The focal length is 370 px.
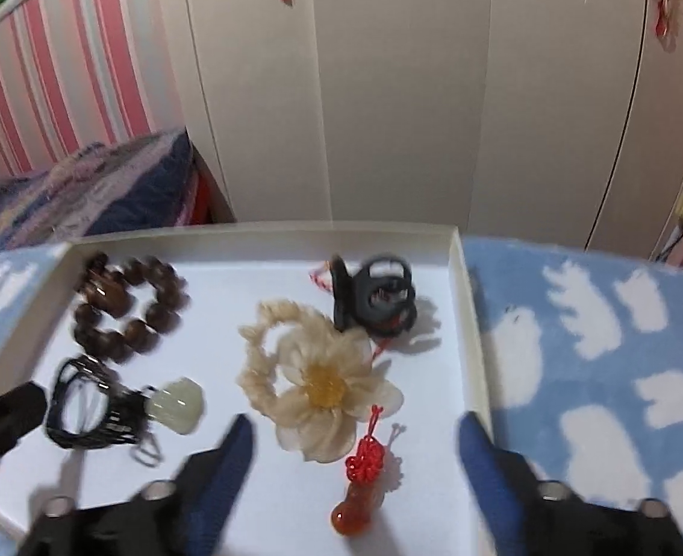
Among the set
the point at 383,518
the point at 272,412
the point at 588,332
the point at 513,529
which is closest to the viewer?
the point at 513,529

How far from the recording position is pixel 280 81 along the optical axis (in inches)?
32.82

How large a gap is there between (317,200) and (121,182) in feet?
1.944

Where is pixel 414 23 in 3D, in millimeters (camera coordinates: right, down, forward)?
(159, -592, 696)

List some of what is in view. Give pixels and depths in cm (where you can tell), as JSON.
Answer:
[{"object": "orange gourd", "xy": [356, 511], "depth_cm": 14.2}, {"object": "black clip", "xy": [377, 297], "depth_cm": 20.0}, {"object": "shallow white tray", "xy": [473, 345], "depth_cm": 17.8}, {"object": "black cord necklace", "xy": [82, 412]}, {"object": "pale jade pendant", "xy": [178, 401], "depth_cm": 18.6}, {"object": "cream flower scrunchie", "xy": [323, 387], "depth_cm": 17.3}]

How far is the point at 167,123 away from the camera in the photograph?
1532 mm

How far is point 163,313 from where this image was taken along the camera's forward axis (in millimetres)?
232

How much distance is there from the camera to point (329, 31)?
733mm

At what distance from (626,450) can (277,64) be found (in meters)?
0.962

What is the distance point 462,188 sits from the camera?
3.202ft

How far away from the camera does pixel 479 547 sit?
0.396ft

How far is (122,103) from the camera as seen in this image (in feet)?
4.776

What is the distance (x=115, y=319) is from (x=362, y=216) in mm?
895

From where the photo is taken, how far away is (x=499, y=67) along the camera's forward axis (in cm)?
73.0

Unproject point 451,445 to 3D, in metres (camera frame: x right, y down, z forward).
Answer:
(0.056, 0.084, 0.169)

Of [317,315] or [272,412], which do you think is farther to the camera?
[317,315]

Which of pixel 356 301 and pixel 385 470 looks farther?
pixel 356 301

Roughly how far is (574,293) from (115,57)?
1947 mm
